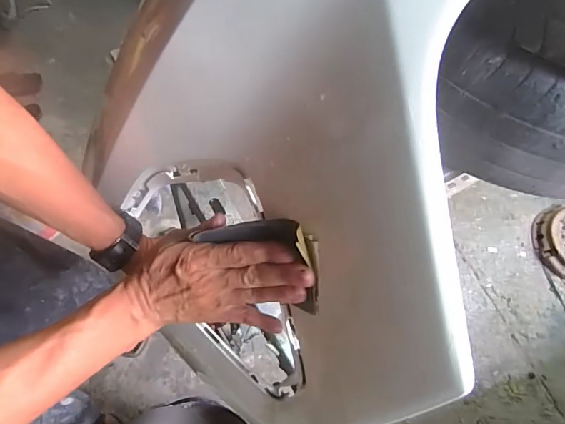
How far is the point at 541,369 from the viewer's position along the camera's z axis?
1.211 metres

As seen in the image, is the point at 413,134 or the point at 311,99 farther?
the point at 311,99

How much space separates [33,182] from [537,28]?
0.457 meters

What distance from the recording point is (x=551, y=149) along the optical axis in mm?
473

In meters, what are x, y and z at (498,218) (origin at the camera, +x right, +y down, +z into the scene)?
(0.713, 0.023, 1.453)

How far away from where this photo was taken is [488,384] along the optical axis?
1183 mm

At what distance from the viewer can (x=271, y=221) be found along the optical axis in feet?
1.124

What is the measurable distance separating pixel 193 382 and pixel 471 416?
0.755 m

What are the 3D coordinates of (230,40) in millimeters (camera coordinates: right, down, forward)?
(-39, -127, 313)

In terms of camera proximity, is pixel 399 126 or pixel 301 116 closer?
pixel 399 126

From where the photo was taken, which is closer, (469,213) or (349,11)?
(349,11)

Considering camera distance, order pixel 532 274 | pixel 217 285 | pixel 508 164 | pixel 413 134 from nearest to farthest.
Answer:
1. pixel 413 134
2. pixel 217 285
3. pixel 508 164
4. pixel 532 274

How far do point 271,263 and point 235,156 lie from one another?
94 millimetres

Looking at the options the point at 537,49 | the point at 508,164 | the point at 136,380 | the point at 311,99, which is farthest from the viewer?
the point at 136,380

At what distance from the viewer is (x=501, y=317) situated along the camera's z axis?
1271 millimetres

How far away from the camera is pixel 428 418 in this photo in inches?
45.46

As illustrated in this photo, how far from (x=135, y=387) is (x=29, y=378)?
928 mm

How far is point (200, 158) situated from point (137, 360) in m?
1.000

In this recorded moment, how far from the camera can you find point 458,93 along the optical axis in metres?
0.479

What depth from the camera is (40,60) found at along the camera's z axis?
65.99 inches

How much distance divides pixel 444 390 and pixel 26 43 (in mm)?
2000

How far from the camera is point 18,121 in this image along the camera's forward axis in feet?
1.092

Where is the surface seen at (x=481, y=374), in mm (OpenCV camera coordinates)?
(543, 448, 1196)
